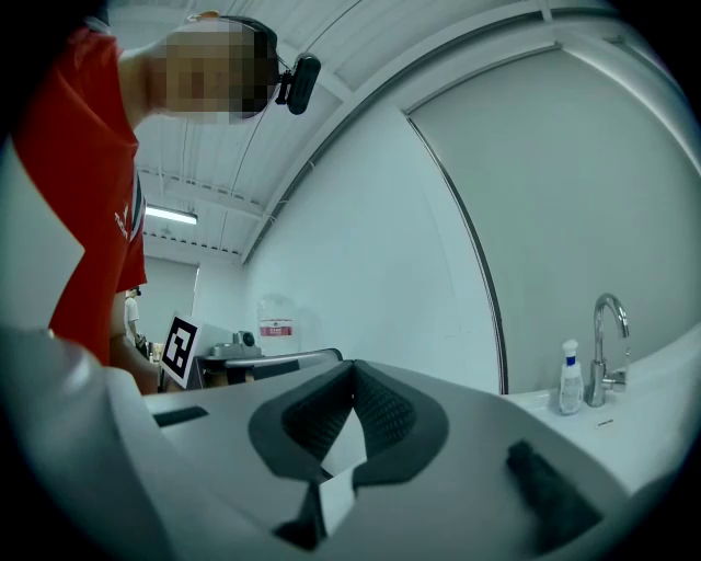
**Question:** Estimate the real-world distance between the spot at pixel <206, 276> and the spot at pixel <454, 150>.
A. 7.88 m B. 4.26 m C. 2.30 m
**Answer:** B

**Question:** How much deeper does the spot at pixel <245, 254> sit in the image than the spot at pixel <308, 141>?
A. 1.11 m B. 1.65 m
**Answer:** B

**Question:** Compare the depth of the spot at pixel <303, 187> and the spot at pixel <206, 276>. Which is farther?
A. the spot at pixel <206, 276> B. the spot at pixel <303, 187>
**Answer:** A

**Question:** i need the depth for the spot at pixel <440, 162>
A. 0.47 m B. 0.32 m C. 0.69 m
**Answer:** C

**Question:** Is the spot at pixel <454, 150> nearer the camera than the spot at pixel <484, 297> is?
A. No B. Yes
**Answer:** A

